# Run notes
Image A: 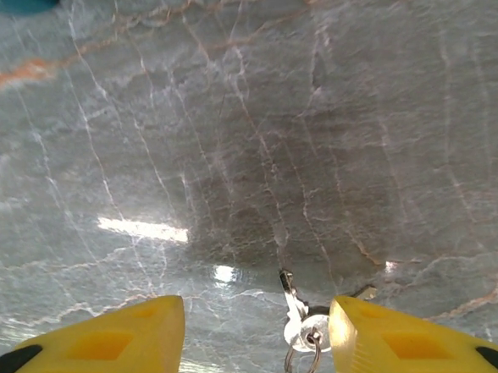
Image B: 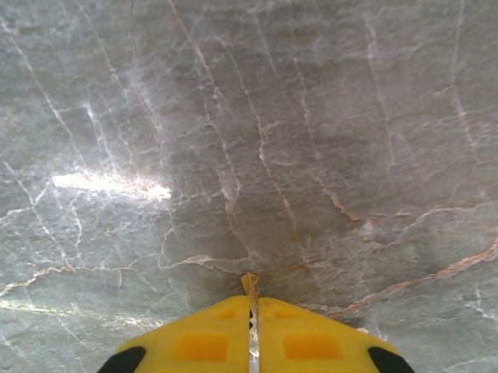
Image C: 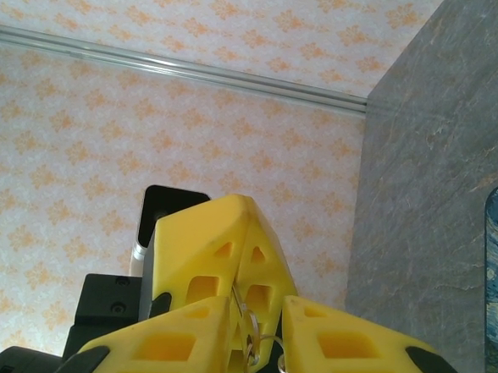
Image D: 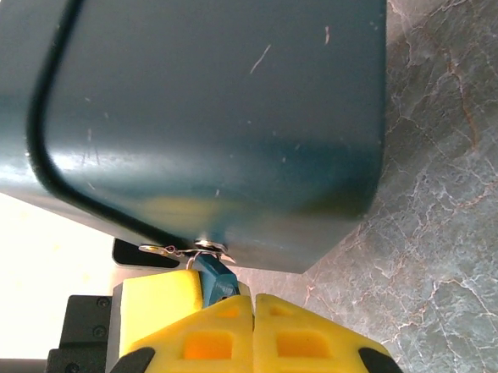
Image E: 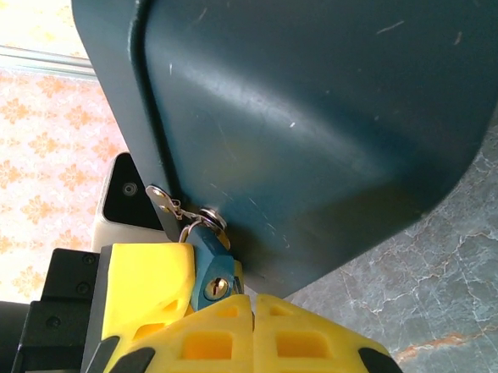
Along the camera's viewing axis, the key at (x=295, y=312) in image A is eleven centimetres out.
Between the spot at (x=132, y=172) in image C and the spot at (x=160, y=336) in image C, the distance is seventy-five centimetres.
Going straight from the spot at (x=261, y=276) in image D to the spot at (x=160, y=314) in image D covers twenty-eight centimetres.
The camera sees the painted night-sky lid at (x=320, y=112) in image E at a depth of five centimetres.
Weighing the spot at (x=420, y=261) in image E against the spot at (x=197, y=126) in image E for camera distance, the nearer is the spot at (x=197, y=126) in image E.
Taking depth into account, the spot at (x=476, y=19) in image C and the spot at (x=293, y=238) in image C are fifty-two centimetres apart.
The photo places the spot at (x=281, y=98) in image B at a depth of seven centimetres.
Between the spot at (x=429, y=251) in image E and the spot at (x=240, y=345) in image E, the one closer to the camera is the spot at (x=240, y=345) in image E.
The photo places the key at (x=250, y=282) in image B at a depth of nine centimetres.
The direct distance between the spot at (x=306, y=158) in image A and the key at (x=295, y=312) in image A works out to five centimetres.
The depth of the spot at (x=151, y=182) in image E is twelve centimetres.
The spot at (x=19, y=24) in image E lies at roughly sixty-five centimetres from the camera.
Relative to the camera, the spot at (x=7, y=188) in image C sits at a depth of seventy-five centimetres.
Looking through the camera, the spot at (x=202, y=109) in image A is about ten centimetres away.
